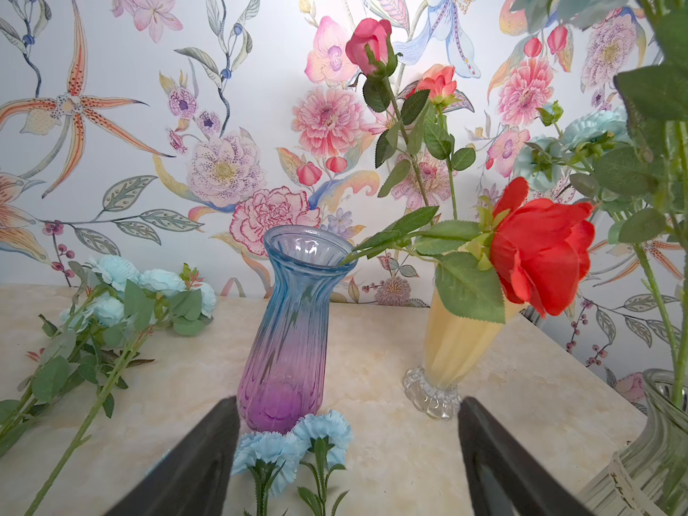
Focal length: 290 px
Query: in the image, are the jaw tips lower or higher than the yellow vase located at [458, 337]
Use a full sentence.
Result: In the image, the jaw tips appear lower than the yellow vase located at [458, 337].
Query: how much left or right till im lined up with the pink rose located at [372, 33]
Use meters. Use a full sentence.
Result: For the fingers to line up with the pink rose located at [372, 33], the hand should shift 0.026 m to the right.
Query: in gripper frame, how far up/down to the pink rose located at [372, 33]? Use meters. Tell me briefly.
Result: The gripper should go 0.146 m up.
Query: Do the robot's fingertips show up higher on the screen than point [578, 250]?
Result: No.
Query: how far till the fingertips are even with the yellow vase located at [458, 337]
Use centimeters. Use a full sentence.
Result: The axial distance from the jaws to the yellow vase located at [458, 337] is 22.6 cm.
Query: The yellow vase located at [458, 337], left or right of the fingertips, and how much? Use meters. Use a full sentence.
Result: Measured sideways from the fingers, the position of the yellow vase located at [458, 337] is 0.141 m to the right.
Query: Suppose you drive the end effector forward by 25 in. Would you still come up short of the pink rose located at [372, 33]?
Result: No
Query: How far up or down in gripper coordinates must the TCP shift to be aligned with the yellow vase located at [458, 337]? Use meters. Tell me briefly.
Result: The gripper should go 0.176 m down.
